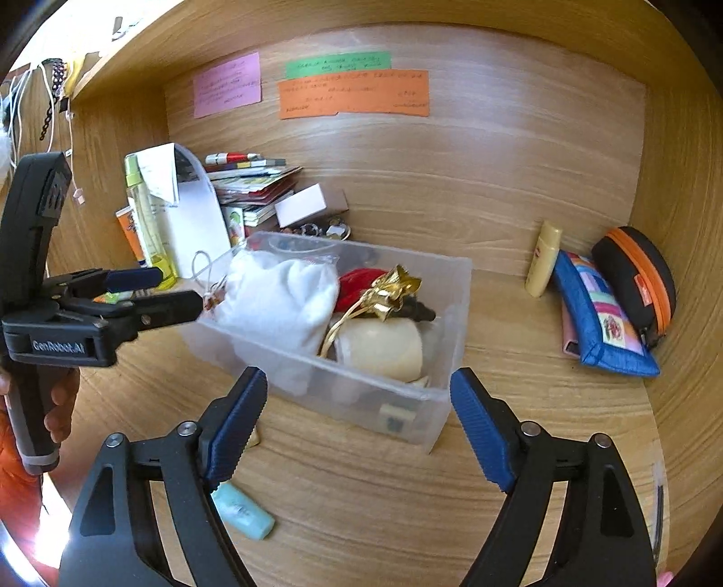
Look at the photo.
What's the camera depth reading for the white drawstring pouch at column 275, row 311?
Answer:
18.6 centimetres from the camera.
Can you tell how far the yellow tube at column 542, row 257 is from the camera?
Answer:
I'd estimate 29.4 centimetres.
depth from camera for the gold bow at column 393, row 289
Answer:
19.5 centimetres or so.
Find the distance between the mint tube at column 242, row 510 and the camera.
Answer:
Its depth is about 13.2 centimetres.
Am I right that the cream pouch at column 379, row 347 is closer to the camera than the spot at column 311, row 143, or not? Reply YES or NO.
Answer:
YES
